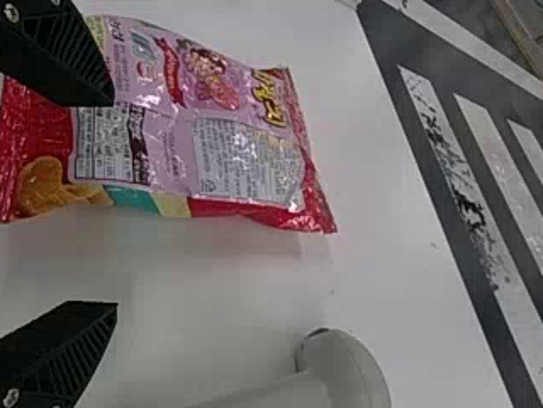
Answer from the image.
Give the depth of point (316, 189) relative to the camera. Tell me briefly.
About 31.2 centimeters from the camera.
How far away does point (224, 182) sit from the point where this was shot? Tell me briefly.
Approximately 24.2 centimeters.
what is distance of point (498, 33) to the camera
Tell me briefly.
Depth: 547.9 centimeters.
